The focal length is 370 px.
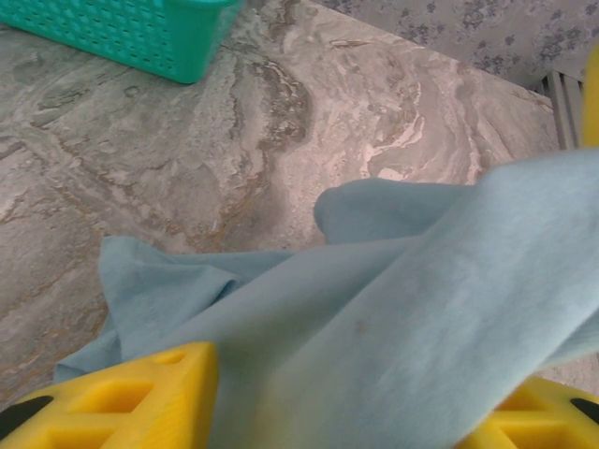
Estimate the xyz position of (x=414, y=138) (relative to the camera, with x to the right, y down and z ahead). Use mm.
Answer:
(110, -86, 367)

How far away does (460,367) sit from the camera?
0.181ft

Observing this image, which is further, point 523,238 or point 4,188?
point 4,188

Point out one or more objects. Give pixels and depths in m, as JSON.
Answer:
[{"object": "basket", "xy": [123, 32], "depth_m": 0.275}, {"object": "cloth", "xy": [421, 310], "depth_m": 0.061}]

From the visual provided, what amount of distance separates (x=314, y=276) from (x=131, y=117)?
0.269 m

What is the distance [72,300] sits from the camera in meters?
0.223

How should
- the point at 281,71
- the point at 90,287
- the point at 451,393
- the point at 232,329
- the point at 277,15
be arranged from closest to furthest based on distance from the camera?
the point at 451,393
the point at 232,329
the point at 90,287
the point at 281,71
the point at 277,15

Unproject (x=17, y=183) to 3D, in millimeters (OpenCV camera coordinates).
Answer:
(-196, -28, 248)

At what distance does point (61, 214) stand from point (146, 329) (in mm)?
109

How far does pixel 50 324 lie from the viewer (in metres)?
0.214

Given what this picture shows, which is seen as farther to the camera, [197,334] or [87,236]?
[87,236]

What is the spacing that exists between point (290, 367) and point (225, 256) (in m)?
0.175

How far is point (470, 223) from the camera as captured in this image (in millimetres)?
60

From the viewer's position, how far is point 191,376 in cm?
7.6

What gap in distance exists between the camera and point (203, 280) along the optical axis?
218 mm

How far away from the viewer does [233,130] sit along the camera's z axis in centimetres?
31.6

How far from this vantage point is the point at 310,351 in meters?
0.078

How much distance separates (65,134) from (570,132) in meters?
0.535
